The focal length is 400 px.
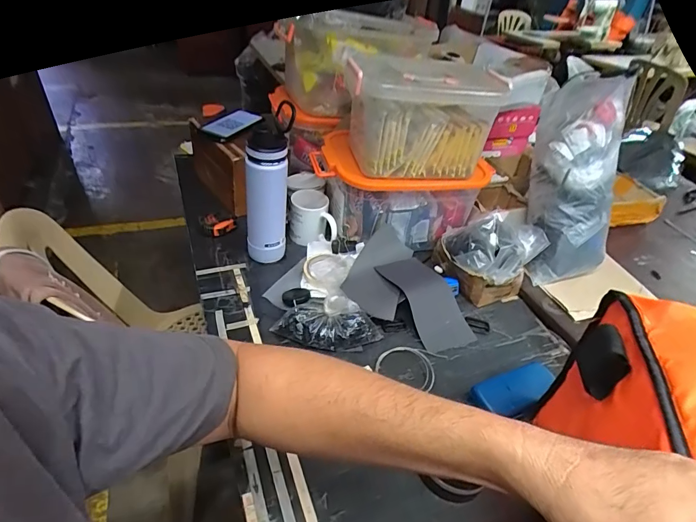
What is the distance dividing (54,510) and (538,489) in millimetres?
263

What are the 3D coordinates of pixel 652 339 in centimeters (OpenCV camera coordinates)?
(27.6, 7.1, 36.2)

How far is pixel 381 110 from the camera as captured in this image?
2.150 ft

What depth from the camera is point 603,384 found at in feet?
1.29

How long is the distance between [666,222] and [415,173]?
807 millimetres

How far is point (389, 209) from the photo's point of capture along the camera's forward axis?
2.588 feet

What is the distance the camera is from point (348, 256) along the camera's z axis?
2.621ft

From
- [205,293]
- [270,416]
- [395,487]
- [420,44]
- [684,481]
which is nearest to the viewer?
[684,481]

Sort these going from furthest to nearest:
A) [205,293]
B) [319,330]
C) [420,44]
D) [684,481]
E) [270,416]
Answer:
[420,44] → [205,293] → [319,330] → [270,416] → [684,481]

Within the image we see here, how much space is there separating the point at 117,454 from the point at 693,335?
0.46 metres

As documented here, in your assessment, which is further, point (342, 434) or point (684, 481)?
point (342, 434)

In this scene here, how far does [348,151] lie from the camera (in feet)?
2.77

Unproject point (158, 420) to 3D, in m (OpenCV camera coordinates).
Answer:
(-0.127, 0.106, 0.268)

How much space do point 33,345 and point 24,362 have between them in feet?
0.03

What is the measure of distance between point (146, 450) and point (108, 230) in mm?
2241

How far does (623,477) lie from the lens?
0.21m

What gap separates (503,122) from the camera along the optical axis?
1.06m

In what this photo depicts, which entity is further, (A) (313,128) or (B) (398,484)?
(A) (313,128)

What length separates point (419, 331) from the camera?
0.71 metres

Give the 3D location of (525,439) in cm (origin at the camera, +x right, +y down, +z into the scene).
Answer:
(10.8, 10.8, 24.3)

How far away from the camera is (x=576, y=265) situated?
821mm

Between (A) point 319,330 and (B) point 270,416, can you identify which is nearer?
(B) point 270,416

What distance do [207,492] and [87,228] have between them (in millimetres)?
1648
